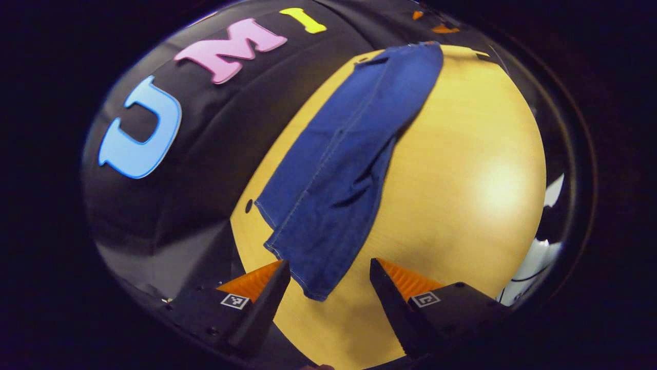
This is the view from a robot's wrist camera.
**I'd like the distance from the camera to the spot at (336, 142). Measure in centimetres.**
It's 33 cm away.

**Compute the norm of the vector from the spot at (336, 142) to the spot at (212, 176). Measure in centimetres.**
Just about 44 cm.

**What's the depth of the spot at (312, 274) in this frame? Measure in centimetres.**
I'd estimate 22 cm.

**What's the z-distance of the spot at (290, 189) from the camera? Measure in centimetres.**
It's about 37 cm away.

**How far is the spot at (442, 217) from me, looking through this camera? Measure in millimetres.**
The camera is 153 mm from the spot at (442, 217).

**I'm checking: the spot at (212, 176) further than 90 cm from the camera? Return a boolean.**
false

